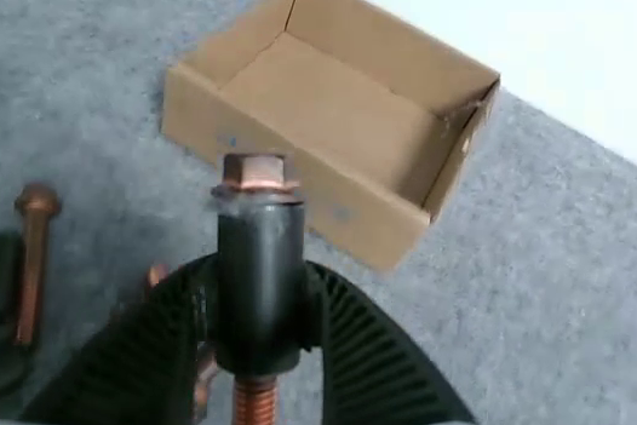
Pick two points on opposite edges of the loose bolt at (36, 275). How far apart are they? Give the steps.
Actual size ≈ 7.3 cm
Edges: (36, 340), (37, 183)
Apparent size = sqrt((37 - 36)^2 + (340 - 183)^2) = 157 px
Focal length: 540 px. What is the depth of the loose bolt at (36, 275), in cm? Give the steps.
Distance from the camera = focal length * actual size / apparent size = 540 * 7.3 / 157 = 25.1 cm
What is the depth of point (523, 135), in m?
0.411
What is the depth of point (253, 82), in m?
0.367
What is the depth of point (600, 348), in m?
0.299
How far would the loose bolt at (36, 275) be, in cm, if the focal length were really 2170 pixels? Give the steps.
Distance from the camera = focal length * actual size / apparent size = 2170 * 7.3 / 157 = 100.9 cm
